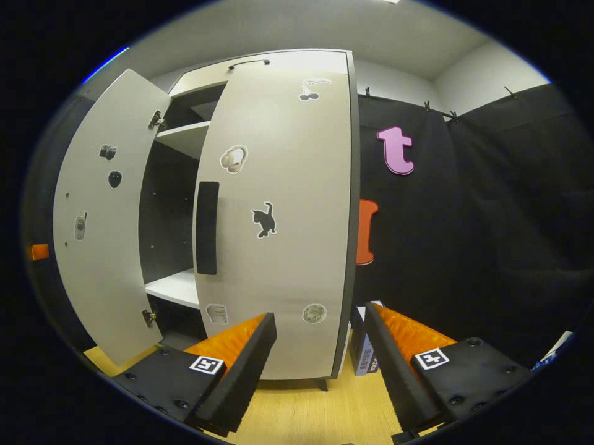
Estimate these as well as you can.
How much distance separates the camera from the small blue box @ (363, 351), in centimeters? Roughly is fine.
It's 43cm away.
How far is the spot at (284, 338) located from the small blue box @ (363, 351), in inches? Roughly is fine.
It's about 11in.
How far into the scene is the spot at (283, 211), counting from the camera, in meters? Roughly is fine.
0.34m or so.
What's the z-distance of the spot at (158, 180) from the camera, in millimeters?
I'd estimate 497mm.
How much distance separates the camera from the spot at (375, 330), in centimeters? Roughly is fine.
10cm or so.
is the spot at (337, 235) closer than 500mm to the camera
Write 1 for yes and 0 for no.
1
